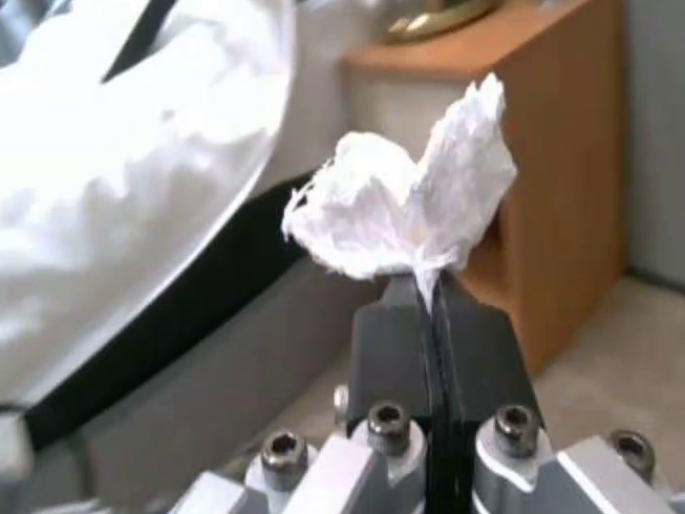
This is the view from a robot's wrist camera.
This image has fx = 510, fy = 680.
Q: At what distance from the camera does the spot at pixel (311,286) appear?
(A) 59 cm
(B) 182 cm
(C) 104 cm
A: C
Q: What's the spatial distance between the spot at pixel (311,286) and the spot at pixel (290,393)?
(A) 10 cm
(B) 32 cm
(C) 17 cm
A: C
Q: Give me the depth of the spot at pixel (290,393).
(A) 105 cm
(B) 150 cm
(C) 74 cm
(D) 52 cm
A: A
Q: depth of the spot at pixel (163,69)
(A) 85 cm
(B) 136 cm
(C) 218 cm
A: A
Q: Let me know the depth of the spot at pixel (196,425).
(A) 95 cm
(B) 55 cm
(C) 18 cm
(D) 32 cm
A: A
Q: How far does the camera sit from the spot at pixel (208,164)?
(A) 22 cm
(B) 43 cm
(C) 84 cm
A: C
